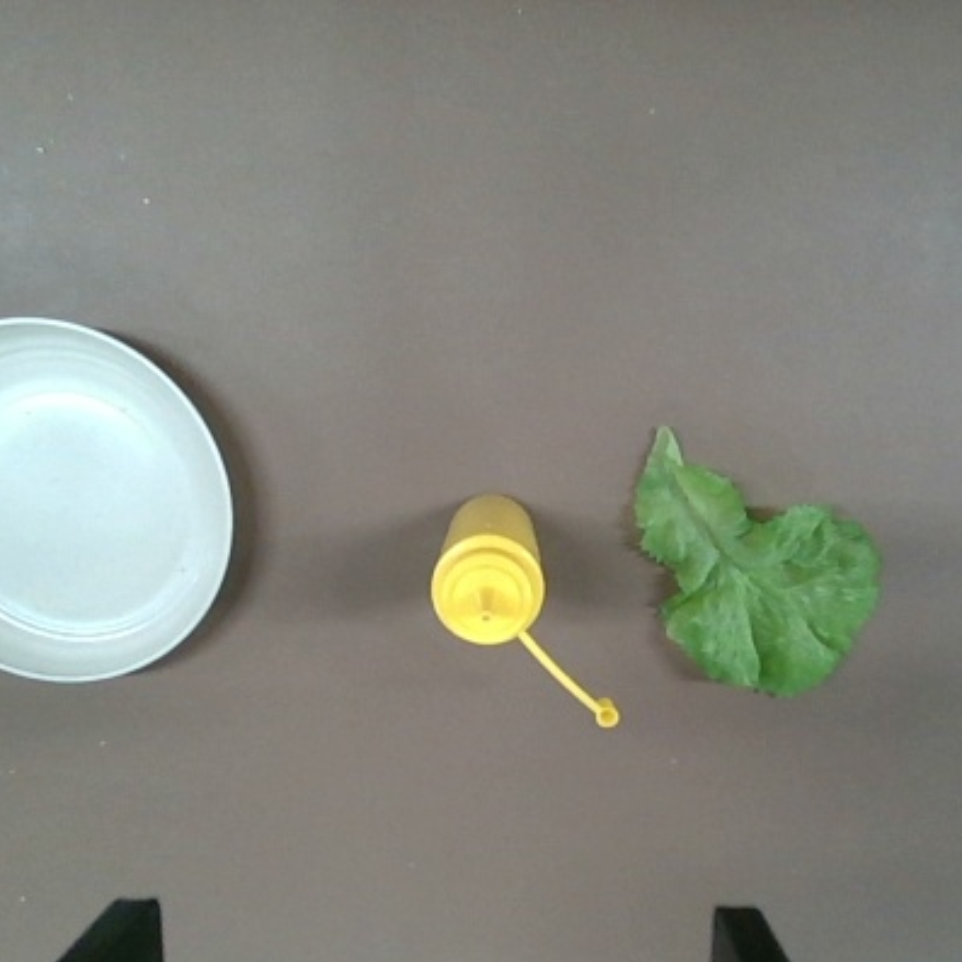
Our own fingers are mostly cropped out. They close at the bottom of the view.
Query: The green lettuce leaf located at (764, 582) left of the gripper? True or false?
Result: false
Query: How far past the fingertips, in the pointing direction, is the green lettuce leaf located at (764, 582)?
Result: 36.5 centimeters
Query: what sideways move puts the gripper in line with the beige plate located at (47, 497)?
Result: left by 24.2 centimeters
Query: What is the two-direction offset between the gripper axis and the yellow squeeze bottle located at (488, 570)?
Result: right by 0.5 centimeters / up by 4.0 centimeters
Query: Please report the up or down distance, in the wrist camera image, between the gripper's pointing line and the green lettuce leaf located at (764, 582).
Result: up by 1.9 centimeters
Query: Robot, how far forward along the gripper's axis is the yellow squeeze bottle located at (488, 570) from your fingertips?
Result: 22.7 centimeters
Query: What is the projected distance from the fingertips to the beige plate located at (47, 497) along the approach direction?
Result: 36.9 centimeters
